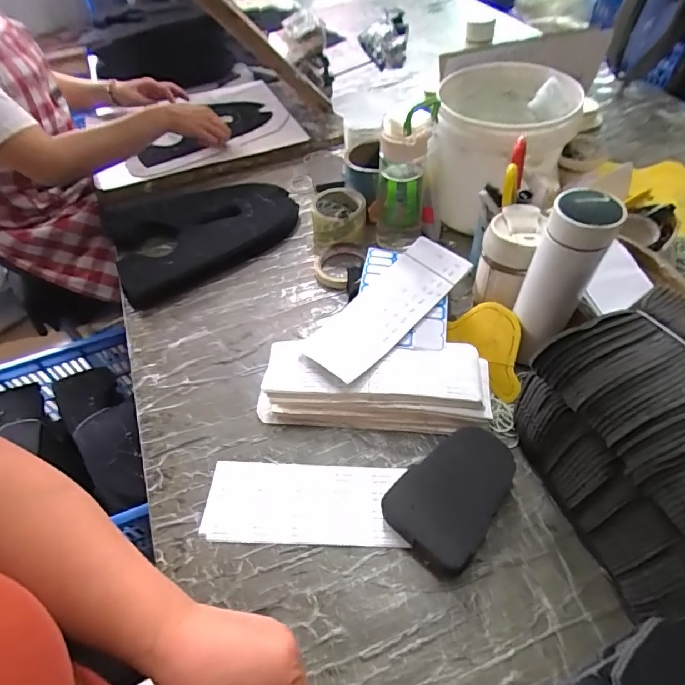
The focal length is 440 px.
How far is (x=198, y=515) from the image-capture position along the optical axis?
481 millimetres

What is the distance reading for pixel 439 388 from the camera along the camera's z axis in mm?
506

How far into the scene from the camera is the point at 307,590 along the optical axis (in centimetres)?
43.4

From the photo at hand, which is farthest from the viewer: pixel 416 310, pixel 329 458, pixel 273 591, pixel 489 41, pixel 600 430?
pixel 489 41

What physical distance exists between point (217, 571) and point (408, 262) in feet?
1.49

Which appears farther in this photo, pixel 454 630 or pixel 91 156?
pixel 91 156

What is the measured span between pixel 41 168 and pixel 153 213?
190 millimetres

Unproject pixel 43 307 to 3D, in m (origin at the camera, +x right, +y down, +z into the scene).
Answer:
(-0.737, -0.086, 1.074)

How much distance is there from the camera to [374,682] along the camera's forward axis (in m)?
0.39

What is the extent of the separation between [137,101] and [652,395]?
1.12m

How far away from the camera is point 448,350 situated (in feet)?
1.79

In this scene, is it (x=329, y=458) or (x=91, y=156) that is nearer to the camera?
(x=329, y=458)

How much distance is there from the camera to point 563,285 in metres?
0.48

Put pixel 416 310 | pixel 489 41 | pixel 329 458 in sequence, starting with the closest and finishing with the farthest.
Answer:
pixel 329 458 < pixel 416 310 < pixel 489 41

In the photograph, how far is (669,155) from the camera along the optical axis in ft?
2.78

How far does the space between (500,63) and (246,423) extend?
693mm

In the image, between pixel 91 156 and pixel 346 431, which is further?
pixel 91 156

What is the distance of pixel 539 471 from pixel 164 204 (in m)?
0.75

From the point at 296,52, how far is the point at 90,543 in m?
0.95

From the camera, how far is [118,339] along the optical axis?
0.89 metres

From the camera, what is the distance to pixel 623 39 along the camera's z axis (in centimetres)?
85.9

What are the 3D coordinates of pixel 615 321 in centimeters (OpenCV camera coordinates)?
(24.1, -1.9, 39.0)

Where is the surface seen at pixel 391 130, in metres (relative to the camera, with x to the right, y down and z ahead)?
(0.067, -0.292, 0.607)
